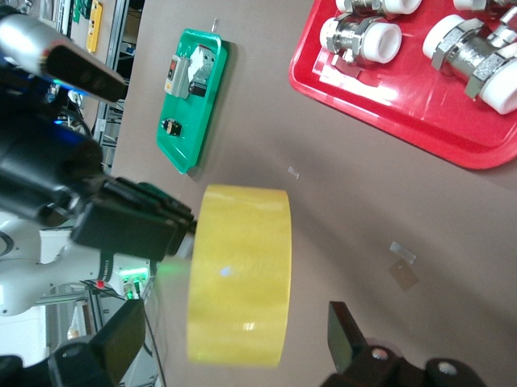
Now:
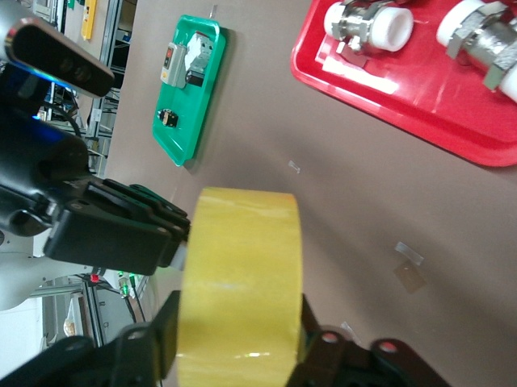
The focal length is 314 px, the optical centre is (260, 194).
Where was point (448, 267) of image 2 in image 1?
[439, 264]
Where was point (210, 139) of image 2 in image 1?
[213, 148]
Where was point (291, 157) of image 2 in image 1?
[290, 163]
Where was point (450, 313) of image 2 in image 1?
[442, 308]
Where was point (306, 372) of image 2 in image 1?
on the gripper
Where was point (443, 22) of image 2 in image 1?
[428, 37]
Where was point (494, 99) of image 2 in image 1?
[476, 107]
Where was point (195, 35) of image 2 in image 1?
[198, 47]
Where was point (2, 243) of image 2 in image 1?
[11, 250]
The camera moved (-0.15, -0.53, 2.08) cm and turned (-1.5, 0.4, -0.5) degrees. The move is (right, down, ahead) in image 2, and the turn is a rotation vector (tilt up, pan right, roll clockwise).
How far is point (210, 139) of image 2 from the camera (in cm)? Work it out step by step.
Same point in image 1: (213, 148)
Lens distortion: small
Without the rotation = (213, 148) rotated by (1.5, -0.4, 0.5) degrees = (211, 139)
Parallax in x = 211 - 210 = 1 px, too small to triangulate
Depth by eye: about 69.5 cm
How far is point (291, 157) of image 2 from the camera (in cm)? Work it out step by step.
Same point in image 1: (290, 163)
Lens distortion: small
Without the rotation = (290, 163) rotated by (1.5, -0.4, 0.5) degrees = (288, 155)
Parallax in x = 288 - 291 = -3 px, too small to triangulate
Depth by eye: about 48.8 cm
